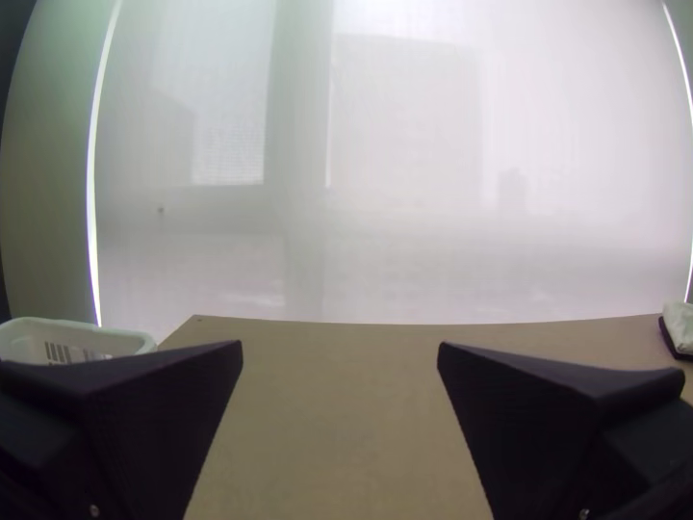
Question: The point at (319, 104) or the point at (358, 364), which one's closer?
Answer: the point at (358, 364)

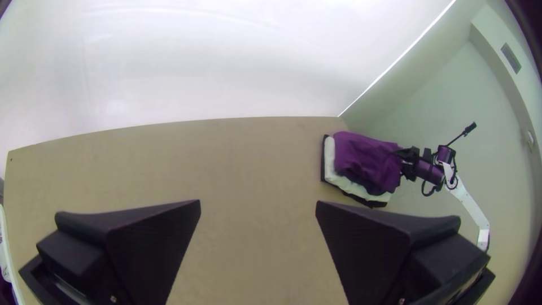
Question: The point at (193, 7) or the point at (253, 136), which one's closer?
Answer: the point at (193, 7)

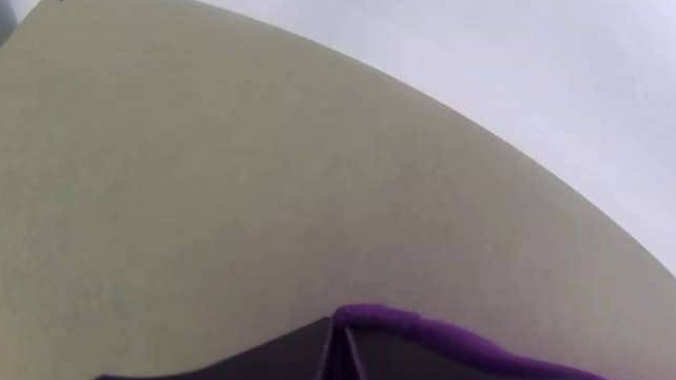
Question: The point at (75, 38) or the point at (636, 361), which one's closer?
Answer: the point at (75, 38)

